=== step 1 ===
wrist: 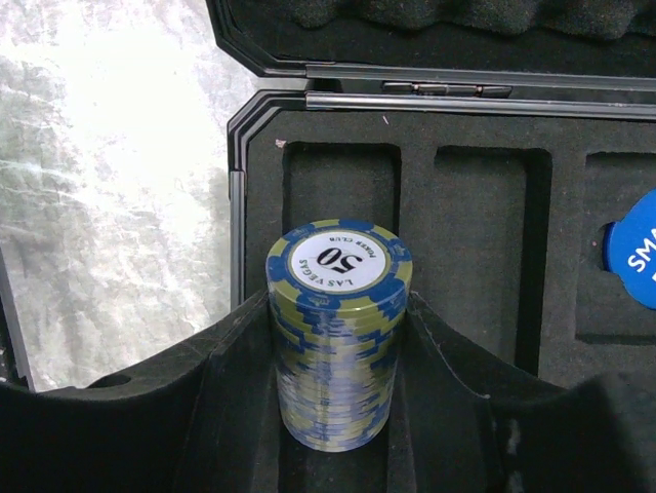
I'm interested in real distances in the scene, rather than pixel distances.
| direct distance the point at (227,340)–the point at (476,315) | 11.0 centimetres |
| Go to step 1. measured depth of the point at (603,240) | 16.8 centimetres |
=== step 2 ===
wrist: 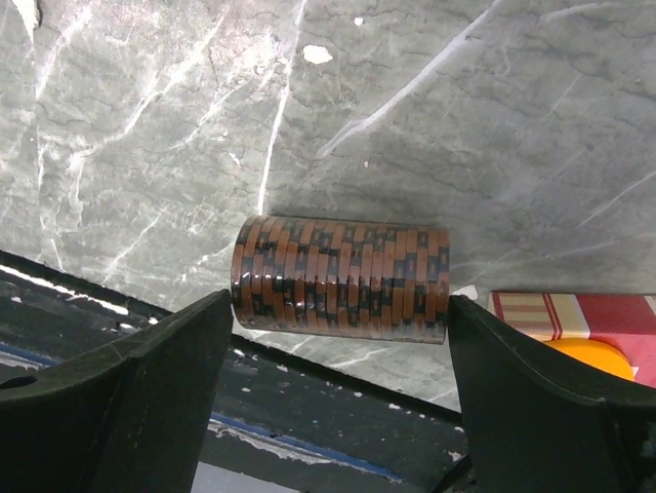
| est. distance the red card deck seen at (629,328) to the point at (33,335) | 27.3 centimetres |
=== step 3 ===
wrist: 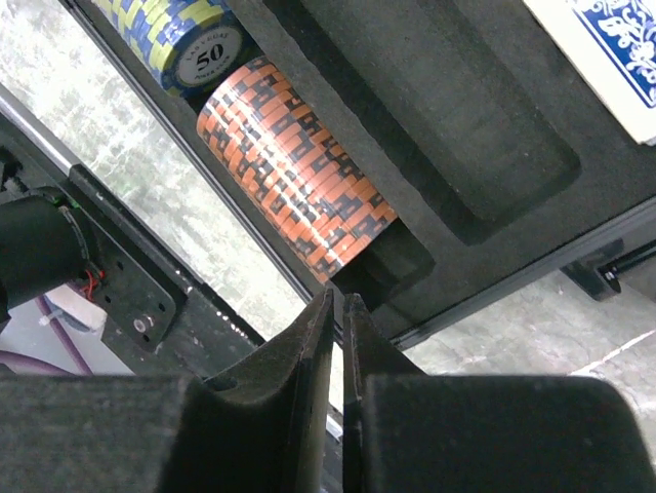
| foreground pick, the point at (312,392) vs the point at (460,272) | the point at (312,392) |
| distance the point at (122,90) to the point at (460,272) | 21.9 centimetres |
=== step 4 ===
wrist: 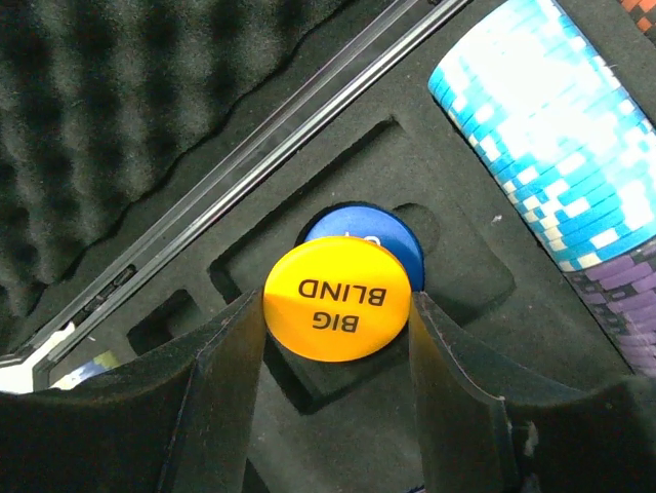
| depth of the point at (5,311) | 21.1 centimetres |
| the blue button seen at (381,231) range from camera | 15.6 centimetres |
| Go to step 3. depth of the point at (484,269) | 13.6 centimetres |
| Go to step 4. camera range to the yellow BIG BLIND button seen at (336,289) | 13.9 centimetres |
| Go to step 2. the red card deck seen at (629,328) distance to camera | 15.2 centimetres |
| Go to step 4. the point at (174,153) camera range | 16.7 centimetres |
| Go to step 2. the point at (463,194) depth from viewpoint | 15.1 centimetres |
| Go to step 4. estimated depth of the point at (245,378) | 11.2 centimetres |
